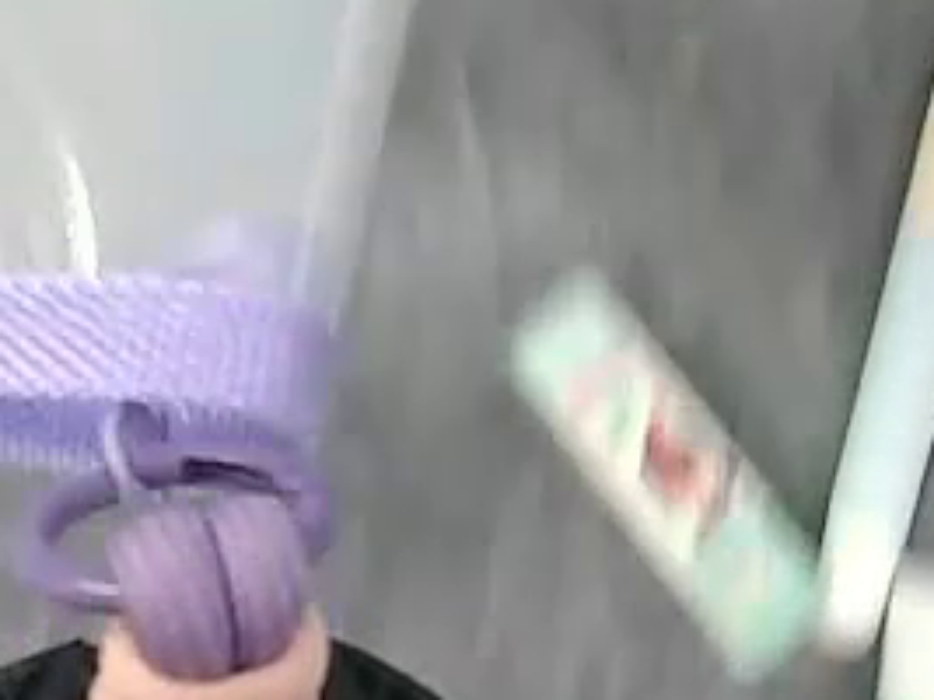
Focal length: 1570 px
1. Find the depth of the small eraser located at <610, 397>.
25.0 centimeters
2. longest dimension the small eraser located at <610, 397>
6.9 centimeters
